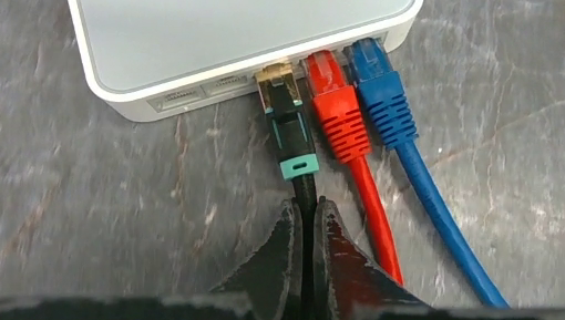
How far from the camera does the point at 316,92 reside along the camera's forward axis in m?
0.146

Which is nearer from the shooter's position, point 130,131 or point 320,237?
point 320,237

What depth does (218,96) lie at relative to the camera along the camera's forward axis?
15.7 cm

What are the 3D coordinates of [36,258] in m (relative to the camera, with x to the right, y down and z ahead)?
(-0.076, 0.031, 0.155)

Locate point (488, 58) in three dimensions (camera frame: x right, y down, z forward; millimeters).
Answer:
(72, -36, 162)

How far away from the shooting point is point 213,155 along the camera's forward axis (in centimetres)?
15.9

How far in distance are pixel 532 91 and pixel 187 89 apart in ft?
0.377

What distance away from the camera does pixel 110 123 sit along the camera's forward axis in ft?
0.531

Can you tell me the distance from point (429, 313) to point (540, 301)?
0.454 feet

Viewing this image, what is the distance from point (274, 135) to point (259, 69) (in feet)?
0.067

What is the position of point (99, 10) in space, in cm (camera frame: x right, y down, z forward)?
(-5.4, -4.4, 14.4)

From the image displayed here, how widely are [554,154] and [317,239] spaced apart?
0.097 metres

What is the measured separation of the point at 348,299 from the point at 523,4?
5.54 inches

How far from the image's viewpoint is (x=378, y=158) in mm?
156

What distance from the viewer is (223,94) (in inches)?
6.15

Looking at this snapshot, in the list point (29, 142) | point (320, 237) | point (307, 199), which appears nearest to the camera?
point (320, 237)

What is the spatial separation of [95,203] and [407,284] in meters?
0.102

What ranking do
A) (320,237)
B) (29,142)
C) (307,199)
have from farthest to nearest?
(29,142) > (307,199) > (320,237)

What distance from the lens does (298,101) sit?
0.143 m

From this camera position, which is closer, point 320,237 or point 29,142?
point 320,237

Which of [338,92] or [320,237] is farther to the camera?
[338,92]

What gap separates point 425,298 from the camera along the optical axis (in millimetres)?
148

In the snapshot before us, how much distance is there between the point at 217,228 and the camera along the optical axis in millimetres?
154
